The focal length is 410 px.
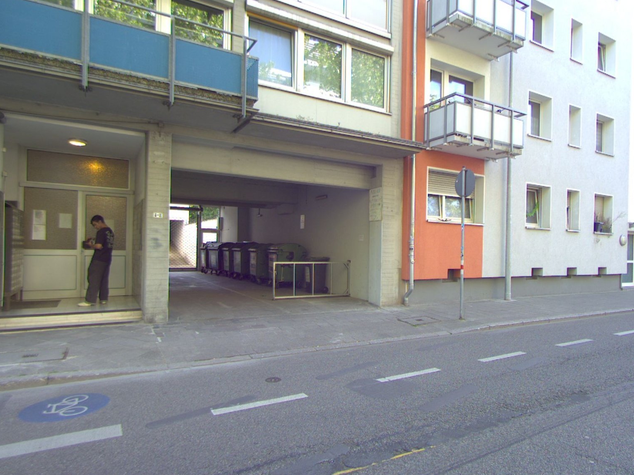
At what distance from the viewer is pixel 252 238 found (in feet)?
61.7

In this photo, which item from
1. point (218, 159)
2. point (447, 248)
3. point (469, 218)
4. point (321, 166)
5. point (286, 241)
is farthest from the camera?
point (286, 241)

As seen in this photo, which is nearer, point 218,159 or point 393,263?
point 218,159

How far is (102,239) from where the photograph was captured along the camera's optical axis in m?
8.28

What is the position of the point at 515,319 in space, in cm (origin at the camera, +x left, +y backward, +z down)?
(-429, -868, 171)

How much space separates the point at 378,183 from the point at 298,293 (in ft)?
11.3

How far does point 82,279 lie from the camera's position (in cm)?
916

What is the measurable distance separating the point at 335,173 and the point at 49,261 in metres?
6.54

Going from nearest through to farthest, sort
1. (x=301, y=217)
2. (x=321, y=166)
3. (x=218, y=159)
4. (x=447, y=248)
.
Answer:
1. (x=218, y=159)
2. (x=321, y=166)
3. (x=447, y=248)
4. (x=301, y=217)

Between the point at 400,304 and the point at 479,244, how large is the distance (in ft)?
10.6

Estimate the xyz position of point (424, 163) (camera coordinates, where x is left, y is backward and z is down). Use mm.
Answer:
(-2774, -10471, -1817)

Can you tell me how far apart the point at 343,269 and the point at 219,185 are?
4873mm

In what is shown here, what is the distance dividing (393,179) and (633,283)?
41.2ft

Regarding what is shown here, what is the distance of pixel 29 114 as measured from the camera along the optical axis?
7.01 meters

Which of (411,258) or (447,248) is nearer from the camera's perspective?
(411,258)

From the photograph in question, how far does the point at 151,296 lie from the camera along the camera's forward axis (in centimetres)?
757

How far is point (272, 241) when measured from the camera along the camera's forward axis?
1428 cm

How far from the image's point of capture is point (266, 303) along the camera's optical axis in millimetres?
9461

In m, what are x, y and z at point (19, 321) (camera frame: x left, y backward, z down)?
(4.86, -6.96, 1.33)

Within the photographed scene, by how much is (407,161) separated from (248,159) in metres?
3.90

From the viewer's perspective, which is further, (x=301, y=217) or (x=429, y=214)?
(x=301, y=217)

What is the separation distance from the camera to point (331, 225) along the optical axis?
1241 centimetres

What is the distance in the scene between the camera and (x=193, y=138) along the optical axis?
8336 mm
